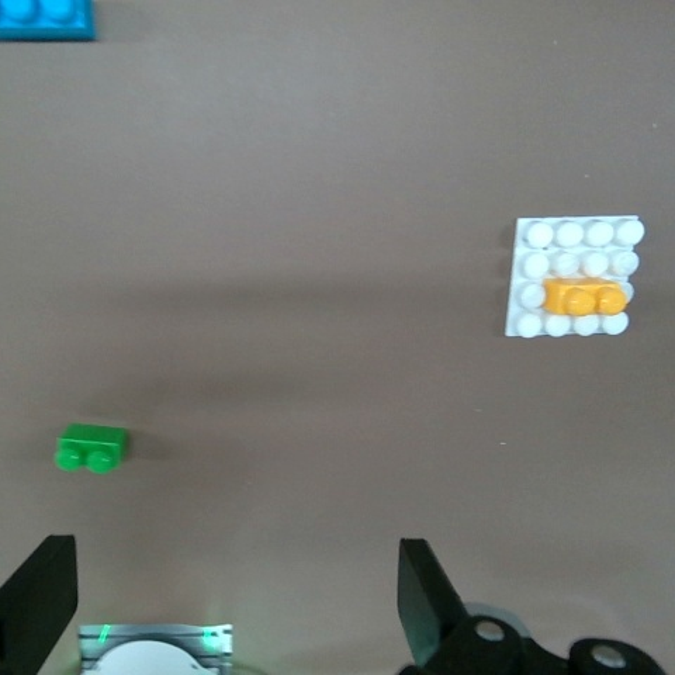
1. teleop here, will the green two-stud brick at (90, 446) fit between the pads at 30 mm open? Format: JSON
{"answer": false}
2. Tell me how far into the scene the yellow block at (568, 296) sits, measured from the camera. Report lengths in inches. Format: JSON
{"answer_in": 21.8}
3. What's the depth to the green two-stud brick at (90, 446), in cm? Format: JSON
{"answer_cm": 56.9}
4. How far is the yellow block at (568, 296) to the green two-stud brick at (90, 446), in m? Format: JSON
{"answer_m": 0.517}
